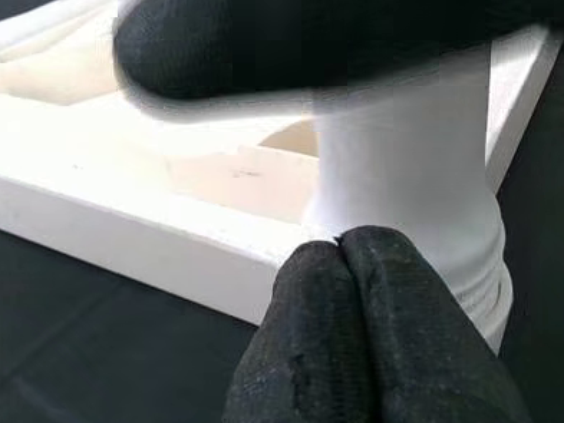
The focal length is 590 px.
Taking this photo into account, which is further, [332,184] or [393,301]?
[332,184]

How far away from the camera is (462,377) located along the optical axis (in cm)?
6.0

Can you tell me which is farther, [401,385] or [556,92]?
[556,92]

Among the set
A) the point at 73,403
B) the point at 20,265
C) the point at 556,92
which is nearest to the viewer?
the point at 73,403

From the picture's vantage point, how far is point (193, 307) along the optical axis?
0.197 m

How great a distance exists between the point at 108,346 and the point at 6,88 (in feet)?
0.598

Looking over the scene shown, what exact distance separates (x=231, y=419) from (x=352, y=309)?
2.0 centimetres

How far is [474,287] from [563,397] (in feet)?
0.150

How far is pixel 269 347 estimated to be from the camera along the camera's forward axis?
0.219ft

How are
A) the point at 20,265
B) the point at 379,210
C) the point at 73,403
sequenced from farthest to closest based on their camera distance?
the point at 20,265
the point at 73,403
the point at 379,210

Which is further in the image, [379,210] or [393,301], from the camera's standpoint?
[379,210]

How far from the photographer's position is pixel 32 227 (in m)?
0.230

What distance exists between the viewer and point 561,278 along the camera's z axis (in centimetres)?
19.0

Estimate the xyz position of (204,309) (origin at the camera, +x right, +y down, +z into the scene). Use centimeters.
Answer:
(-2.5, 3.2, 19.5)

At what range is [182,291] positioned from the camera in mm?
198

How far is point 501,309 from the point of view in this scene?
152mm

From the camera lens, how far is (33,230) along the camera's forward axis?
23.1cm

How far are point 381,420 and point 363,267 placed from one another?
2.4 centimetres

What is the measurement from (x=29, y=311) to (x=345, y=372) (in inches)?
6.83

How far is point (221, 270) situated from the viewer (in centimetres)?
17.9

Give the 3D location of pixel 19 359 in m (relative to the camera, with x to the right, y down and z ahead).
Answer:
(-0.083, 0.047, 0.189)

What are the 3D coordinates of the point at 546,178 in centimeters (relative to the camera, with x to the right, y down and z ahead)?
(11.0, -1.4, 23.7)

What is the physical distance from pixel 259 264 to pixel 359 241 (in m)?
0.082
